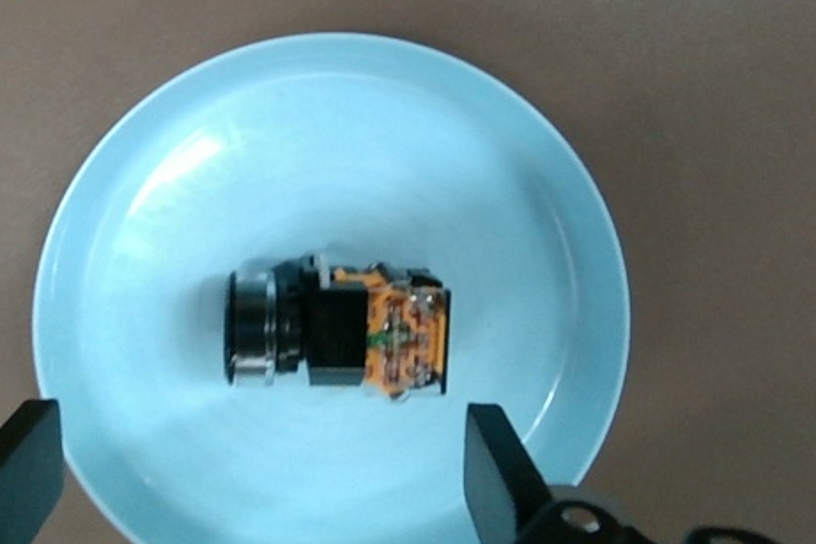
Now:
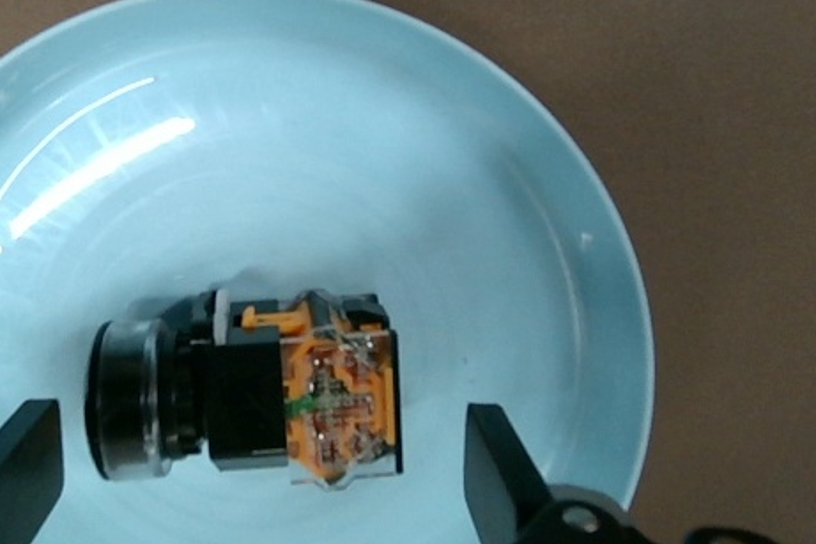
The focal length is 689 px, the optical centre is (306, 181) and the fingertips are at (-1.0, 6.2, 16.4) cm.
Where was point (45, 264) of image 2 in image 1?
[182, 227]
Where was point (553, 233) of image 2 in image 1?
[562, 234]
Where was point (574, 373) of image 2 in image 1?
[569, 341]
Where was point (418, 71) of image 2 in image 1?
[473, 105]
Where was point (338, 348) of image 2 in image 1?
[408, 298]
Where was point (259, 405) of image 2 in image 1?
[349, 335]
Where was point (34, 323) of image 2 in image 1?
[169, 269]
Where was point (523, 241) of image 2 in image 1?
[539, 238]
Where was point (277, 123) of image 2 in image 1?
[363, 135]
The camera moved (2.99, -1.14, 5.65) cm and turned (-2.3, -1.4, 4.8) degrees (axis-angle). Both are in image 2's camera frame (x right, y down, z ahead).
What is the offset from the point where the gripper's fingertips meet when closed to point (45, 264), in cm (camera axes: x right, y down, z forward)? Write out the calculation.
Same point in image 1: (182, 227)
Lens distortion: small
Without the rotation = (182, 227) rotated by (2.3, 1.4, -4.8) degrees = (203, 209)
Disparity in x = 203 - 45 = 158 px
Pixels from centre = 203 - 306 = -103 px
Depth = (focal length * move right - pixels from centre * move ahead) / disparity = (689 * 2.99 - (-103) * 5.65) / 158 = (2060.11 - (-581.95)) / 158 = 2642.06 / 158 = 16.7 cm
Right of the camera = (x - centre x) * depth / focal length = (45 - 306) * 16.7 / 689 = -6.3 cm
Down from the camera = (y - centre y) * depth / focal length = (264 - 181) * 16.7 / 689 = 2.0 cm
Offset = (right, down, depth) - fingertips = (-6.3, 2.0, 16.7) - (-1.0, 6.2, 16.4) = (-5.3, -4.2, 0.3) cm
Between the fingers? no
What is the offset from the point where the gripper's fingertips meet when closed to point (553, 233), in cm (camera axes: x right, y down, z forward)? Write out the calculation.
Same point in image 1: (562, 234)
Lens distortion: small
Without the rotation = (562, 234) rotated by (2.3, 1.4, -4.8) degrees = (583, 184)
Disparity in y = 184 - 233 = -49 px
Pixels from centre = 184 - 181 = 3 px
Depth = (focal length * move down - pixels from centre * move ahead) / disparity = (689 * (-1.14) - 3 * 5.65) / (-49) = (-785.46 - 16.95) / (-49) = -802.41 / (-49) = 16.4 cm
Right of the camera = (x - centre x) * depth / focal length = (553 - 306) * 16.4 / 689 = 5.9 cm
Down from the camera = (y - centre y) * depth / focal length = (233 - 181) * 16.4 / 689 = 1.2 cm
Offset = (right, down, depth) - fingertips = (5.9, 1.2, 16.4) - (-1.0, 6.2, 16.4) = (6.9, -5.0, 0.0) cm
Between the fingers? no
